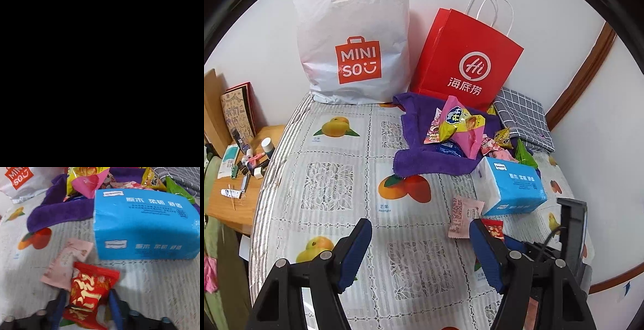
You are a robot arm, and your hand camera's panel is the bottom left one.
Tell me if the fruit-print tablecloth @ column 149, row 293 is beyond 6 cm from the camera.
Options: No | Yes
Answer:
Yes
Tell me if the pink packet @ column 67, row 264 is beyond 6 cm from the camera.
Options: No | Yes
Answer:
Yes
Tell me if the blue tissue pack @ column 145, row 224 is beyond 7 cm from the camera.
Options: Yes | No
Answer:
Yes
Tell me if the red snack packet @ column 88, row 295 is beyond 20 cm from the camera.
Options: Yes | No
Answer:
No
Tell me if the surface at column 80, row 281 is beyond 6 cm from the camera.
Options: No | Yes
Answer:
Yes
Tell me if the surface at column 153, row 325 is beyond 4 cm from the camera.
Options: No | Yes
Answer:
Yes
